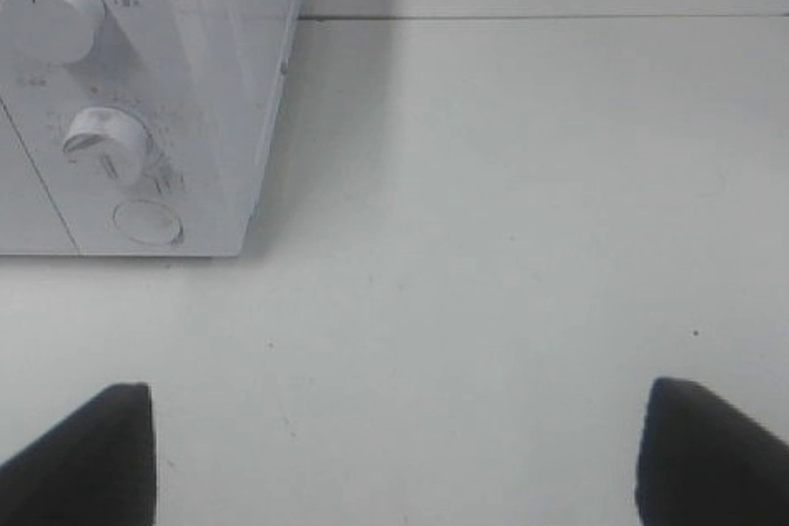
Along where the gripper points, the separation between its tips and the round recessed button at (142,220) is 12.5 inches.
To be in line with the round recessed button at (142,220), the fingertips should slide 5.1 inches left.
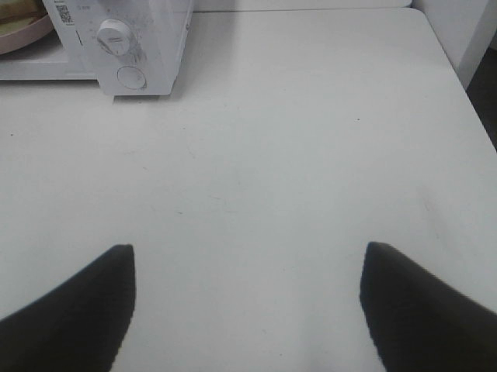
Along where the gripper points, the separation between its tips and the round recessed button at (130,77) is 16.3 inches.
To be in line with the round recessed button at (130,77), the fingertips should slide 5.7 inches left.
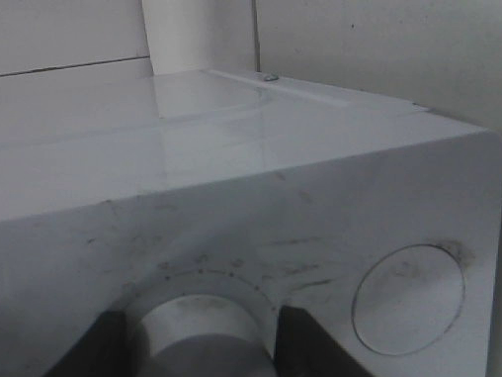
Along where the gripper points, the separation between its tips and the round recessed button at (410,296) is 0.8 inches.
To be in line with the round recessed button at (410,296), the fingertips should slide 2.4 inches right.
